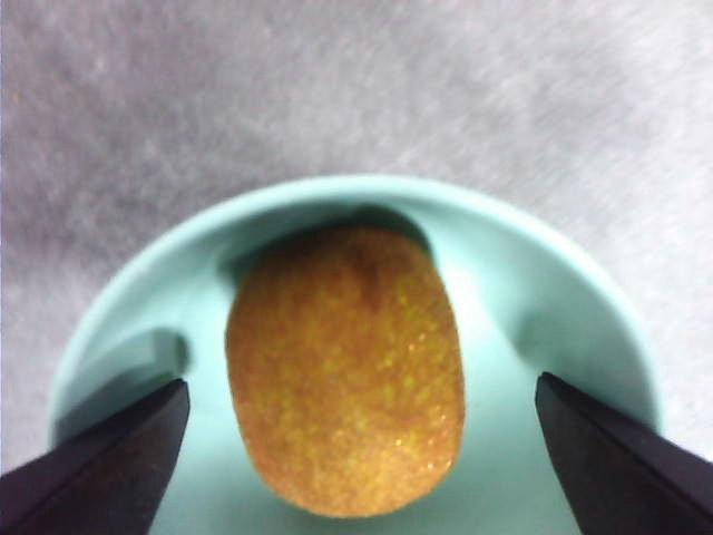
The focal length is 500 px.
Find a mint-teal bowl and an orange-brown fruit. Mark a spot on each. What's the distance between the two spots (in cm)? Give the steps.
Mint-teal bowl: pixel (557, 255), depth ~ 12.1 cm
Orange-brown fruit: pixel (344, 368), depth ~ 10.3 cm
Difference across the image ~ 5.5 cm
Depth difference = 12.1 - 10.3 = 1.8 cm
Straight-line distance = sqrt(difference across the image**2 + depth difference**2) = sqrt(5.5**2 + 1.8**2) = 5.8 cm
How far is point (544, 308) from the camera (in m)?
0.124
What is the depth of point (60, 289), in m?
0.147
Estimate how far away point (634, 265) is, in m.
0.151
